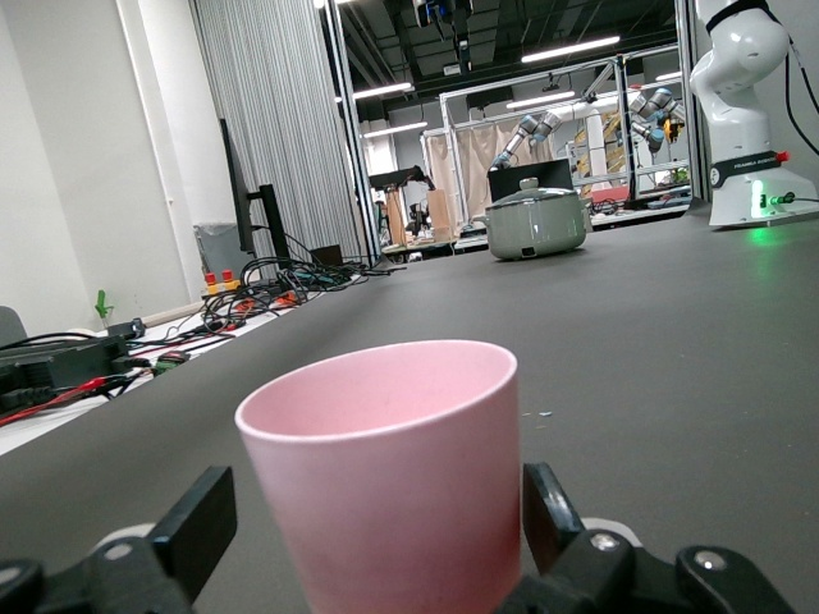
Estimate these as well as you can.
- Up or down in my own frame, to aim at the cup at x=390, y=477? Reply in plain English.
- Up from the camera's view.
